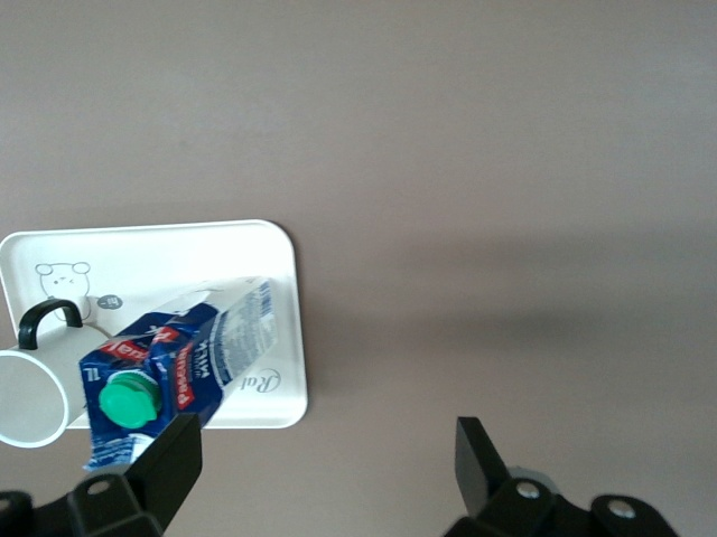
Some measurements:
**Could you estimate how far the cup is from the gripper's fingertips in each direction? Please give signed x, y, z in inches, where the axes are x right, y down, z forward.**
-12.0, 3.1, 10.5

